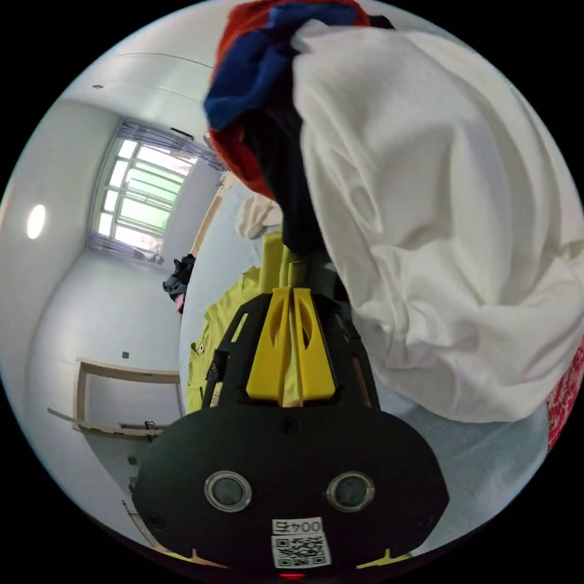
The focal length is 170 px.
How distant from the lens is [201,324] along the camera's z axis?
0.654 metres

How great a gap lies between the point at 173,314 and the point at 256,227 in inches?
154.40

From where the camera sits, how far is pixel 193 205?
3.294 m

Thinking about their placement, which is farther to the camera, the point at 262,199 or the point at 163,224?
the point at 163,224

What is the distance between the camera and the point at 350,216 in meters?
0.104

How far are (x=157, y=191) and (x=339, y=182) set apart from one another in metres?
4.892

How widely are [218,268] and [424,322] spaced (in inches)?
26.00

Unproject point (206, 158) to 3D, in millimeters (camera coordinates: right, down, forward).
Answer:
(-1878, -2985, 2661)

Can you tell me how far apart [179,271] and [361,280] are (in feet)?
10.225

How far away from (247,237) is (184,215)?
13.801 feet

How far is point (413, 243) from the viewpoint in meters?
0.086

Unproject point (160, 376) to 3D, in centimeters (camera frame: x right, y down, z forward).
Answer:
(-236.5, 142.1, 225.8)

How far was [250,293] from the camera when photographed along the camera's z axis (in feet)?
1.230

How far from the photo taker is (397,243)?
0.094m

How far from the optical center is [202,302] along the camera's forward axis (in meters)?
0.696

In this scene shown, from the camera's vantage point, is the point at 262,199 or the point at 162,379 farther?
the point at 162,379

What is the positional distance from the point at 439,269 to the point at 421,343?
0.062 metres

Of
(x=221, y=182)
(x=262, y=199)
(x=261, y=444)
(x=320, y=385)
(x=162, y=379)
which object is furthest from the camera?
(x=221, y=182)

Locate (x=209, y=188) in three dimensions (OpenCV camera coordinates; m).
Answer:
(-1.975, -2.538, 3.249)

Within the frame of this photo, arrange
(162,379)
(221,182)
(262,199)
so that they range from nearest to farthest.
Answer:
(262,199) → (162,379) → (221,182)

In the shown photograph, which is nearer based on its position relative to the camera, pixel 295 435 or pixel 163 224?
pixel 295 435

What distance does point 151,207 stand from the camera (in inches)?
113.78

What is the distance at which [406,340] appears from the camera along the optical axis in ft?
0.387
